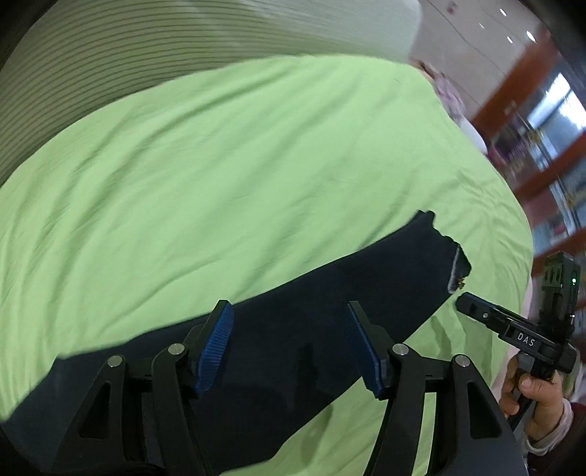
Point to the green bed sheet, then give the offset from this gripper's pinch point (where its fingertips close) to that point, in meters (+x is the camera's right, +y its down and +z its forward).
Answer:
(238, 165), offset (-0.061, -0.130, 0.124)

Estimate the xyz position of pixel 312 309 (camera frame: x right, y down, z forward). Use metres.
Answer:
(0.020, 0.057, 0.191)

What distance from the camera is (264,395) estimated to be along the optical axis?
0.15 m

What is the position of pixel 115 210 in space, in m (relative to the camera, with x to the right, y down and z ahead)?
(-0.202, -0.040, 0.199)

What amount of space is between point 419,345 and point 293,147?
29.9cm

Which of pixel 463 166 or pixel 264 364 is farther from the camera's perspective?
pixel 463 166

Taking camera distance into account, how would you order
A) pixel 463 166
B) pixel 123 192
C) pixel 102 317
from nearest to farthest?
1. pixel 102 317
2. pixel 123 192
3. pixel 463 166

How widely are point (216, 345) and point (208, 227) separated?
146 millimetres

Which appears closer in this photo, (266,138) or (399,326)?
(399,326)

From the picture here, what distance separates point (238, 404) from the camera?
0.14 meters

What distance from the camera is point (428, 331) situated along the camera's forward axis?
0.732 feet

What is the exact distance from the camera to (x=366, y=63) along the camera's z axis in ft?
1.43

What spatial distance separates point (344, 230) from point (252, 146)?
159 millimetres

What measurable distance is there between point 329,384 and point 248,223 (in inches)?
6.82

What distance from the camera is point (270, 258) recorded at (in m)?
0.21

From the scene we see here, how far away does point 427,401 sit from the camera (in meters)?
0.19

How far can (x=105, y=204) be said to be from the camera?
0.643 feet

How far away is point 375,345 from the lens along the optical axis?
0.08m

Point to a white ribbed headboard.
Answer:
(147, 55)
